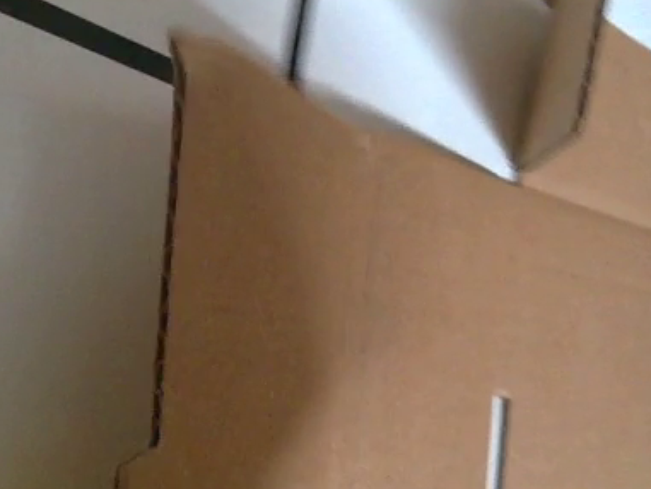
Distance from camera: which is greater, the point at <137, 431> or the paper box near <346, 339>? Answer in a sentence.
Comparing how far the point at <137, 431> and the paper box near <346, 339> are from the camera, the farther is the paper box near <346, 339>.
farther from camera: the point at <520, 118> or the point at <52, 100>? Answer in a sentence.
Of the two, the point at <520, 118> and the point at <52, 100>, the farther is the point at <520, 118>.
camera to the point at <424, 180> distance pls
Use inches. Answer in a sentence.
From the lens, the point at <424, 180> is about 5.4 in away.
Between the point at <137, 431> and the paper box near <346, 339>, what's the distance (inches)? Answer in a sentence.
The distance from the point at <137, 431> to the paper box near <346, 339> is 1.6 in.
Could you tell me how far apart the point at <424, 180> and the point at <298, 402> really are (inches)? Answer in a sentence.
The distance of the point at <424, 180> from the point at <298, 402> is about 2.1 in.
